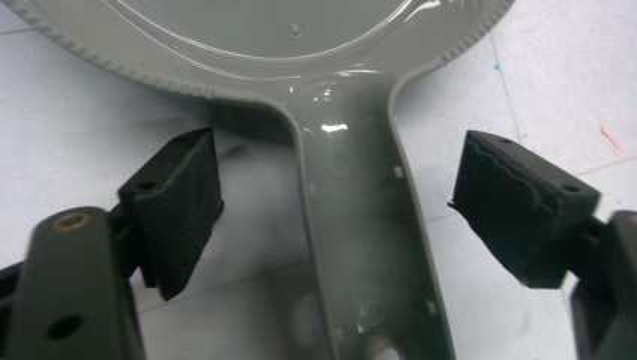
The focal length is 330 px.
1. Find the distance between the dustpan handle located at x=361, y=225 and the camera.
About 0.091 metres.
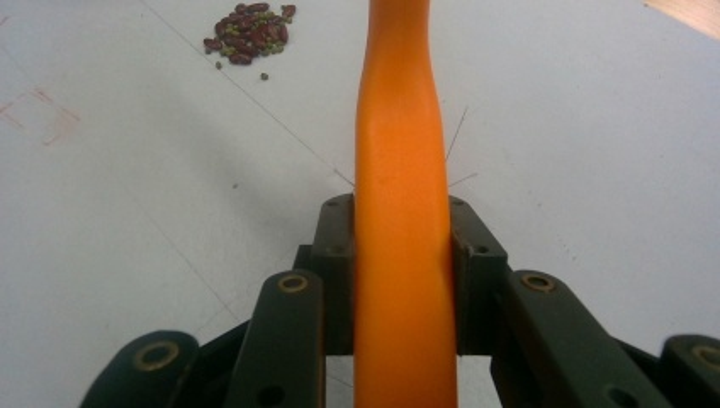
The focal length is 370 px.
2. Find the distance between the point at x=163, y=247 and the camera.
About 0.192 metres.
